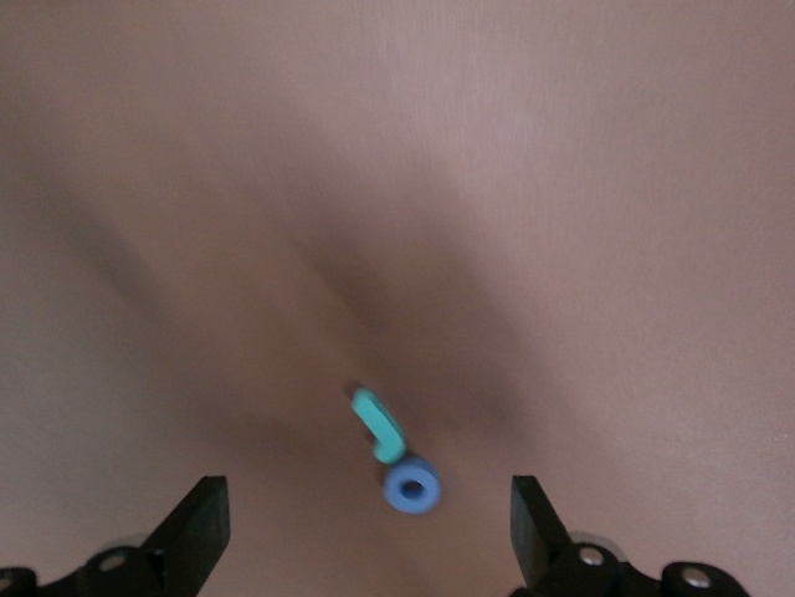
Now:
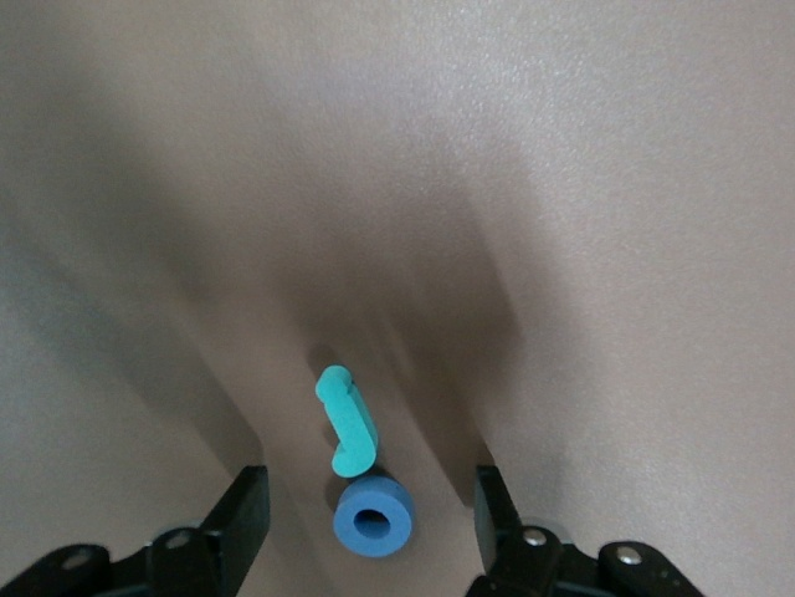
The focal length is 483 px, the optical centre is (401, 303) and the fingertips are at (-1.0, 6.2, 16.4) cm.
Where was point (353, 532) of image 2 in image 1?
[398, 497]
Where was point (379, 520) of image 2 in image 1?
[416, 486]
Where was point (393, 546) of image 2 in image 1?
[430, 503]
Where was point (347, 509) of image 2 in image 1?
[391, 482]
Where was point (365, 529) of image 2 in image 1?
[407, 493]
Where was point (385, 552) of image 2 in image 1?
[426, 508]
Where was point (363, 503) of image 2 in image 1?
[402, 476]
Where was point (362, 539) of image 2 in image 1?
[406, 500]
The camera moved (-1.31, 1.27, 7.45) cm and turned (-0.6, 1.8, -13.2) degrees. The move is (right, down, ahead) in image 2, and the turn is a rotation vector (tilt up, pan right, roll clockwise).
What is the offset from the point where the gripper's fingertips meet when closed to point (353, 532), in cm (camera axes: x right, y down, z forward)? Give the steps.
In image 1: (398, 497)
Lens distortion: small
With the camera's turn undone = (398, 497) rotated by (0.6, -1.8, 13.2) degrees = (339, 484)
Disparity in y = 484 - 532 = -48 px
Pixels from centre = 484 - 303 = 181 px
Depth = (focal length * move down - pixels from centre * move ahead) / disparity = (483 * 1.27 - 181 * 7.45) / (-48) = (613.41 - 1348.45) / (-48) = -735.04 / (-48) = 15.3 cm
Right of the camera = (x - centre x) * depth / focal length = (353 - 401) * 15.3 / 483 = -1.5 cm
Down from the camera = (y - centre y) * depth / focal length = (532 - 303) * 15.3 / 483 = 7.3 cm
From the fingertips = (right, down, depth) - fingertips = (-1.5, 7.3, 15.3) - (-1.0, 6.2, 16.4) = (-0.5, 1.1, -1.1) cm
Between the fingers? maybe
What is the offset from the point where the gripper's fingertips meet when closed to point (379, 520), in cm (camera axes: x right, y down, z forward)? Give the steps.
In image 1: (416, 486)
Lens distortion: small
With the camera's turn undone = (416, 486) rotated by (0.6, -1.8, 13.2) degrees = (359, 477)
Disparity in y = 477 - 520 = -43 px
Pixels from centre = 477 - 303 = 174 px
Depth = (focal length * move down - pixels from centre * move ahead) / disparity = (483 * 1.27 - 174 * 7.45) / (-43) = (613.41 - 1296.3) / (-43) = -682.89 / (-43) = 15.9 cm
Right of the camera = (x - centre x) * depth / focal length = (379 - 401) * 15.9 / 483 = -0.7 cm
Down from the camera = (y - centre y) * depth / focal length = (520 - 303) * 15.9 / 483 = 7.1 cm
From the fingertips = (right, down, depth) - fingertips = (-0.7, 7.1, 15.9) - (-1.0, 6.2, 16.4) = (0.3, 0.9, -0.5) cm
Between the fingers? yes
